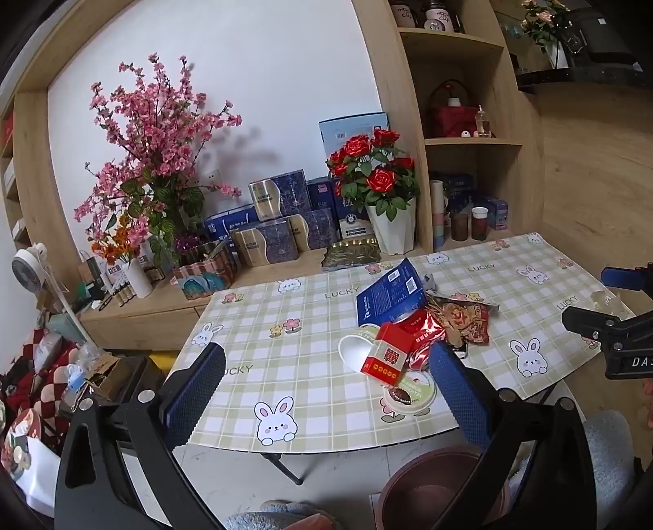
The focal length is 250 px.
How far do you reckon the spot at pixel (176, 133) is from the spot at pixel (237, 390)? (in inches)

About 34.9 in, straight-line.

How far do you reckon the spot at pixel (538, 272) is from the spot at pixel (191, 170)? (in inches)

About 51.2 in, straight-line.

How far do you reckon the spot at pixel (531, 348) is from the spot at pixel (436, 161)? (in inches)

About 34.9 in, straight-line.

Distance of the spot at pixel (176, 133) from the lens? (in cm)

That's 71.4 cm.

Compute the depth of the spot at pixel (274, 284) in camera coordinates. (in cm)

78.9 cm from the camera.

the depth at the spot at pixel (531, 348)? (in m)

0.350 m.

